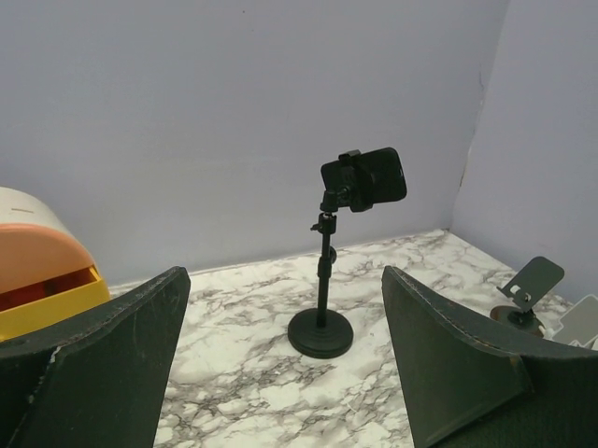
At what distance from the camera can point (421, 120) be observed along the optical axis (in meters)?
0.87

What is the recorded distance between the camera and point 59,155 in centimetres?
59.0

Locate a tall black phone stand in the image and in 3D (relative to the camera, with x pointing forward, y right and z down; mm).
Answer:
(322, 330), at (614, 35, 171)

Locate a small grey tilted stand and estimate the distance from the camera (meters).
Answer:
[523,290], 0.660 meters

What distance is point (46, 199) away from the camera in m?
0.61

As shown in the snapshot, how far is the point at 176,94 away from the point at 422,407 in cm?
64.2

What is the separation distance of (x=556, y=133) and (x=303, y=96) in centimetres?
55.2

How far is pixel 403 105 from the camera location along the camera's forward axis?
829 millimetres

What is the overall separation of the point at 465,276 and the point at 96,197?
779 millimetres

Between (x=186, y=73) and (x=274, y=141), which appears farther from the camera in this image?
(x=274, y=141)

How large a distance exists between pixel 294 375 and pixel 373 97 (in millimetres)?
582

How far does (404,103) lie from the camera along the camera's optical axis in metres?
0.83

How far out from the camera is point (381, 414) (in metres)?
0.50

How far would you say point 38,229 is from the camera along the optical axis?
415 millimetres

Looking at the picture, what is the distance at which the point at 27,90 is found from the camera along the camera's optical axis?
537 mm

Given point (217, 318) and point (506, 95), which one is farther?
point (506, 95)

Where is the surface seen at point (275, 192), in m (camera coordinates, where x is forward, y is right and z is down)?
(0.789, -0.058, -0.077)

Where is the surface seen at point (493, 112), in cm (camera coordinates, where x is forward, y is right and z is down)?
(90.6, 47.8, -29.0)

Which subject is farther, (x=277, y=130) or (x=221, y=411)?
(x=277, y=130)
